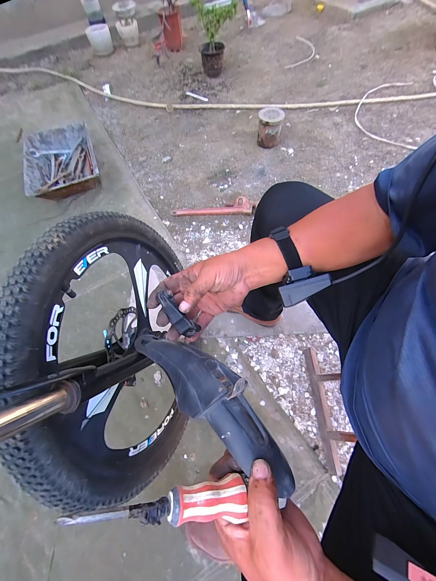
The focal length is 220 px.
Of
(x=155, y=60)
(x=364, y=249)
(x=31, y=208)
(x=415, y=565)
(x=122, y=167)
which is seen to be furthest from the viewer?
(x=155, y=60)

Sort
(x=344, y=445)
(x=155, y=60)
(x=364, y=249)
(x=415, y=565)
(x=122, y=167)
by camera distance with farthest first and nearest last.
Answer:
(x=155, y=60) → (x=122, y=167) → (x=344, y=445) → (x=364, y=249) → (x=415, y=565)

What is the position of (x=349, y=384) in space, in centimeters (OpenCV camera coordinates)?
(18.9, 13.5, 32.3)

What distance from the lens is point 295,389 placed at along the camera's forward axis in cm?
69.4

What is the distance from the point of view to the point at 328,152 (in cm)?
109.6

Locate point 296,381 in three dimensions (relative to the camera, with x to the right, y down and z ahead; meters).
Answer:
(0.244, 0.284, 0.702)

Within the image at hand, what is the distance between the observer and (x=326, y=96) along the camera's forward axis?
1.257 meters

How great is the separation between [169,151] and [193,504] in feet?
4.583

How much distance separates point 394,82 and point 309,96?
0.487 metres

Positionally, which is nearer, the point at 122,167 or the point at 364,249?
the point at 364,249

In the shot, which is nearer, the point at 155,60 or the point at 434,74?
the point at 434,74

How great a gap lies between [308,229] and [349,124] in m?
1.264

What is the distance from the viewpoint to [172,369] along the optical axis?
302mm

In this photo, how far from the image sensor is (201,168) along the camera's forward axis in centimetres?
115.7

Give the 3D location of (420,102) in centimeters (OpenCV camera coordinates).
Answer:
(105.1, -97.5, 116.6)

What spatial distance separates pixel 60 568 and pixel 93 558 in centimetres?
7.7

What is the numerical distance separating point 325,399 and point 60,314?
2.281ft

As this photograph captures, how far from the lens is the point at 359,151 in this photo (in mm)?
1089

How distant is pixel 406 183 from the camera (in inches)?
9.47

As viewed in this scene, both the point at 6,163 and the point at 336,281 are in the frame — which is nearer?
the point at 336,281

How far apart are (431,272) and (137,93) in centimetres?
196.6

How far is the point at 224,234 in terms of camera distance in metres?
0.958

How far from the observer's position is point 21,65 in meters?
1.702
